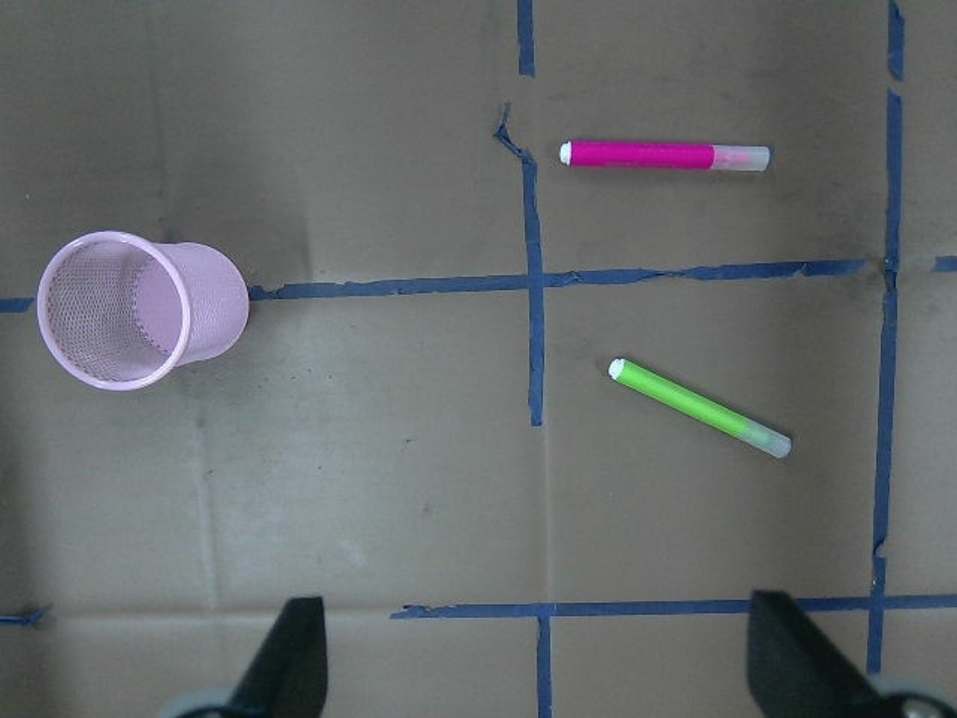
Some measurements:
To touch the cup near [142, 310] and then the pink pen near [666, 154], should the gripper travel to the right or left?
Answer:
right
If something struck the pink pen near [666, 154] on its right as seen in the photo, would the pink pen near [666, 154] move toward the edge or the middle of the frame?
Answer:
the middle
To slip past the cup near [142, 310] without contact, should the gripper travel along the right or left part of the frame?
Answer:
right
